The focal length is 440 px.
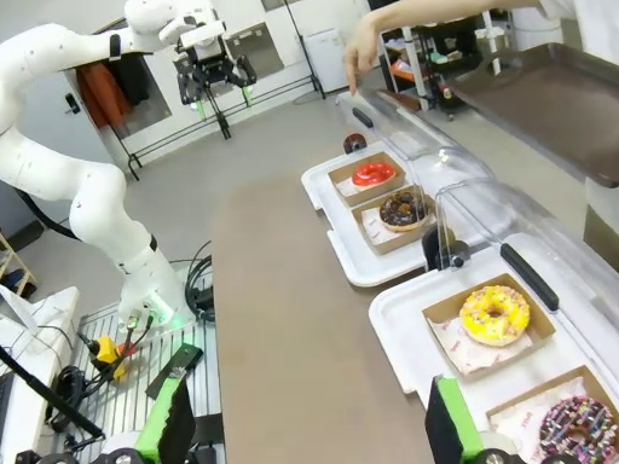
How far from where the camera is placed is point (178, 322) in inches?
39.68

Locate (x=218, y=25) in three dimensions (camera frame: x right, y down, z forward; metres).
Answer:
(-0.155, -0.365, 0.704)

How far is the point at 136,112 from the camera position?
4083 millimetres

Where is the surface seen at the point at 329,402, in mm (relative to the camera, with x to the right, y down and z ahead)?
(29, 231, 565)

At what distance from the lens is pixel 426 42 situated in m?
3.026

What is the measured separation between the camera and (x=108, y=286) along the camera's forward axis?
2676 mm

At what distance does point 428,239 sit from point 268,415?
0.353 metres

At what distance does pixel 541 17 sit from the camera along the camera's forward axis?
2.622 metres

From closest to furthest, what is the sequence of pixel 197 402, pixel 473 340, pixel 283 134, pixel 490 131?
pixel 473 340
pixel 197 402
pixel 490 131
pixel 283 134

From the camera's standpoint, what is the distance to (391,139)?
69.6 cm

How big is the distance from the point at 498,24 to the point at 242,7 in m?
2.351

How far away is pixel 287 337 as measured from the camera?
689mm

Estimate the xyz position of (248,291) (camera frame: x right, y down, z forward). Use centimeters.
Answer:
(-11.4, 11.2, 81.0)

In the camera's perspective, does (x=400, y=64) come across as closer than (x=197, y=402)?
No

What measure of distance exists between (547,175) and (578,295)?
1.957 metres

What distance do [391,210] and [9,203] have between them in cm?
438.2

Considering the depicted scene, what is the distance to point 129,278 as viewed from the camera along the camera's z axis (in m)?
0.985

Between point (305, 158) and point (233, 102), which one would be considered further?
point (233, 102)

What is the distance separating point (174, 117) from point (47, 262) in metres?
1.902

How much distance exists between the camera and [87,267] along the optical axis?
3.009 metres

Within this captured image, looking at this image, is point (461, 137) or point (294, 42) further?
point (294, 42)

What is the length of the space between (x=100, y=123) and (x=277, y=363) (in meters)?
4.113

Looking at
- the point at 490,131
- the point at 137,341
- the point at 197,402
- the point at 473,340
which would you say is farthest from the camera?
the point at 490,131
